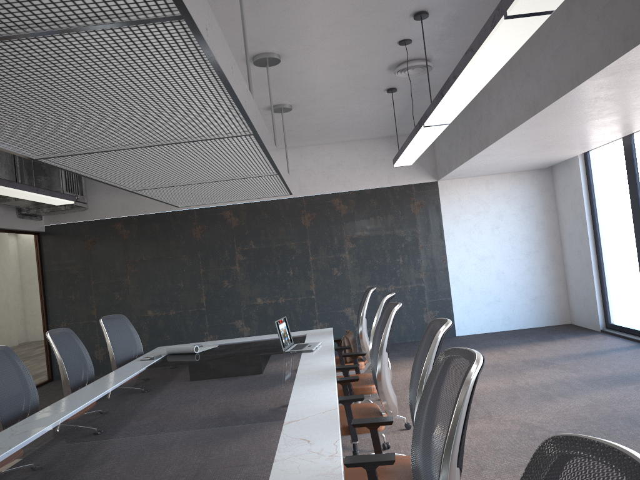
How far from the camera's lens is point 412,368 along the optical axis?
284 cm

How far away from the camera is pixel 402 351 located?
818 cm

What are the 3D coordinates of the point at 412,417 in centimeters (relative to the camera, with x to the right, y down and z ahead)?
(47, 90, 281)

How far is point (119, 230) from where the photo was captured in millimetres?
9099

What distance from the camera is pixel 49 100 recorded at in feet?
7.73

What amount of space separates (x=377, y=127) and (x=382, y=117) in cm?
56

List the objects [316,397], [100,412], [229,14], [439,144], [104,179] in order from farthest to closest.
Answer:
[439,144] → [104,179] → [229,14] → [100,412] → [316,397]

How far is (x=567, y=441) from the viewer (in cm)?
99

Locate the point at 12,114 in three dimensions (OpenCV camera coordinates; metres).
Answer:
(-1.38, -0.56, 2.48)

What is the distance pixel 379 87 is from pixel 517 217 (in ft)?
13.1

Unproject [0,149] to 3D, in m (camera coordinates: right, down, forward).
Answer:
(-1.72, -0.49, 2.99)

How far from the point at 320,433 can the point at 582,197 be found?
22.8 feet

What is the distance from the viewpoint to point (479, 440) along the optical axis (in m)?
4.23

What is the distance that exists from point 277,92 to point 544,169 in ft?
16.8

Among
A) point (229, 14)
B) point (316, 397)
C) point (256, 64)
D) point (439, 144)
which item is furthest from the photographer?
point (439, 144)

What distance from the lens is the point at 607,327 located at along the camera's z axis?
7.92 m

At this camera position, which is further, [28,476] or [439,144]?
[439,144]

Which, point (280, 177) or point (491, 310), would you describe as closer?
point (280, 177)

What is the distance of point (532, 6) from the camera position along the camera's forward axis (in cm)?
228

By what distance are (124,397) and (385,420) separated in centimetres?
180

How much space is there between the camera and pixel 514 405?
4.98 meters

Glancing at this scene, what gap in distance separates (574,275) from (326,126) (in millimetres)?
4506
